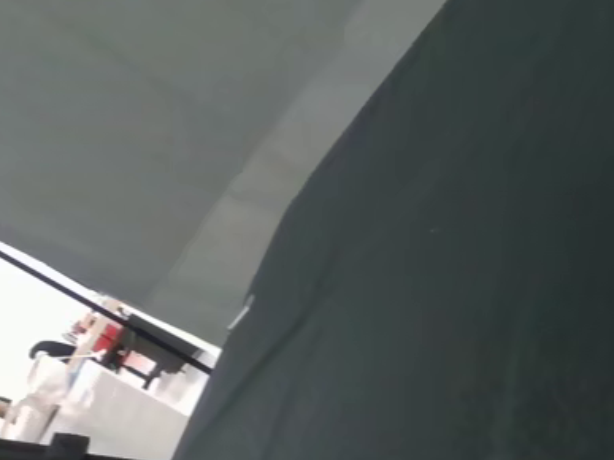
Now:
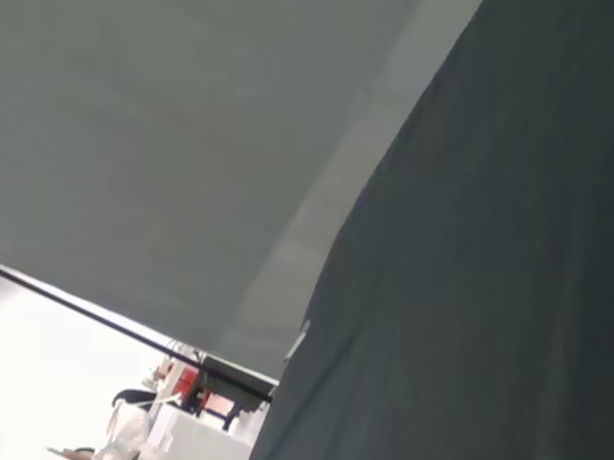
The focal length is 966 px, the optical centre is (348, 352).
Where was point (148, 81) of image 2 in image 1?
[97, 32]
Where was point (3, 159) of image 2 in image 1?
out of view
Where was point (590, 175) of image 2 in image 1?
[552, 195]
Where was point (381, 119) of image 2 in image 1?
[331, 94]
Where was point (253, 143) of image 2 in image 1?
[199, 105]
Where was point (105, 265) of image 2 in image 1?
[37, 214]
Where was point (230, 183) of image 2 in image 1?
[174, 143]
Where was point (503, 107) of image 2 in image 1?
[467, 111]
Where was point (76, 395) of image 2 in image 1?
out of view
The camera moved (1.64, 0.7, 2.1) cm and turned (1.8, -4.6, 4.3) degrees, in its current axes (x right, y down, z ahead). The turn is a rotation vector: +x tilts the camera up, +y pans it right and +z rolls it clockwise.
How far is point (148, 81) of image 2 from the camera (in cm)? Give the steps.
In image 1: (97, 32)
Lens distortion: small
Without the rotation = (97, 32) rotated by (-1.8, 4.6, -4.3) degrees = (159, 87)
Parallax in x = 159 - 148 = 11 px
Pixels from centre = 159 - 348 = -189 px
Depth = (focal length · move right - pixels from centre · move ahead) / parallax = (966 · 1.64 - (-189) · 2.1) / 11 = (1584.24 - (-396.9)) / 11 = 1981.14 / 11 = 180.1 cm
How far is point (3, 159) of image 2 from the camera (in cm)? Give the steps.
In image 1: out of view, so can't triangulate
Depth by eye ≈ 199.8 cm
